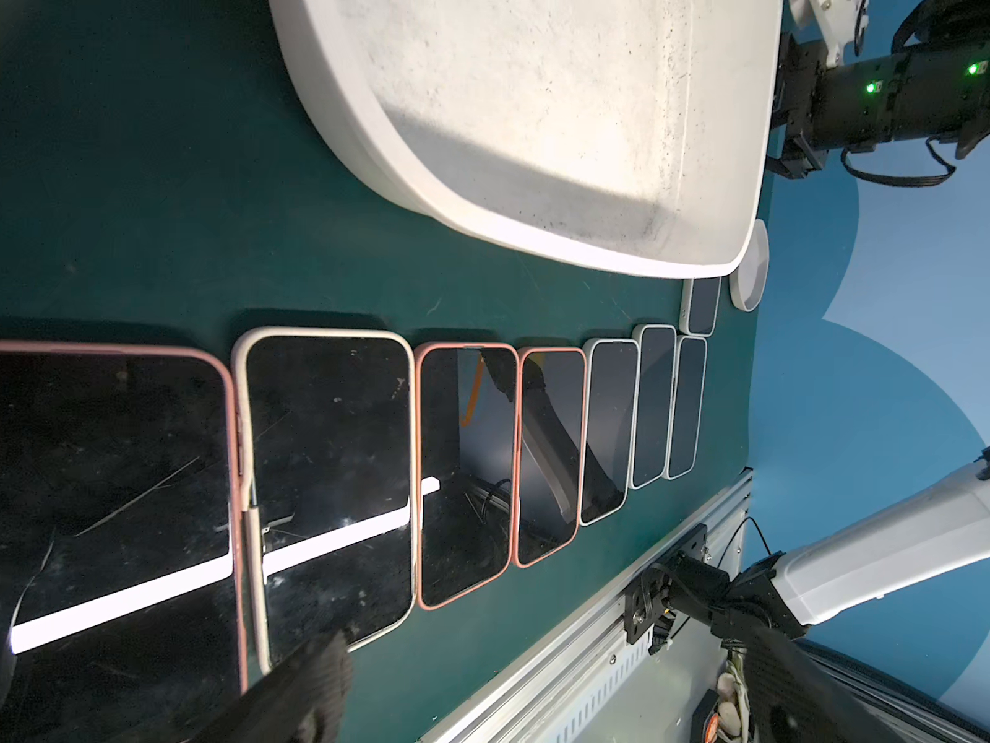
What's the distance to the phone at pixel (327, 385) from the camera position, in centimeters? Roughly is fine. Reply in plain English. That's 19 centimetres.
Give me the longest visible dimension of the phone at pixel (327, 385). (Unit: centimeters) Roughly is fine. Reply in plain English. close to 15 centimetres
